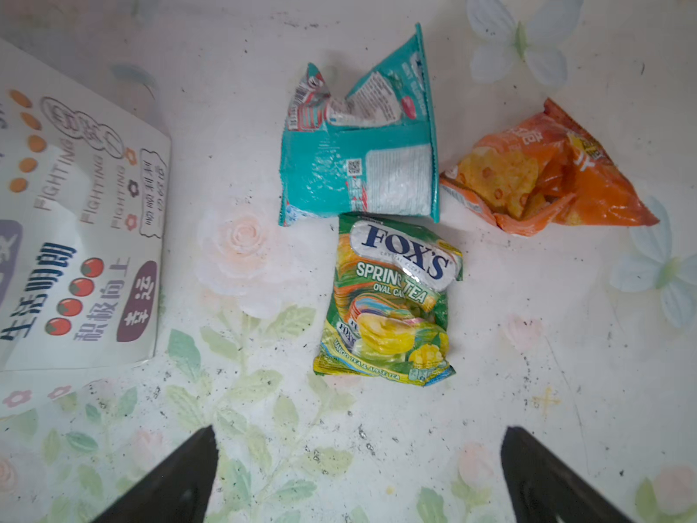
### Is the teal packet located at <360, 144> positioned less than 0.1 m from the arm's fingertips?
no

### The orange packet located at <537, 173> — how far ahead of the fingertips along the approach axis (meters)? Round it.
about 0.14 m

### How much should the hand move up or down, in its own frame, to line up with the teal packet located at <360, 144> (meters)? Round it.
up: 0.07 m

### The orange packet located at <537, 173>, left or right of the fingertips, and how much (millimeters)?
right: 121 mm

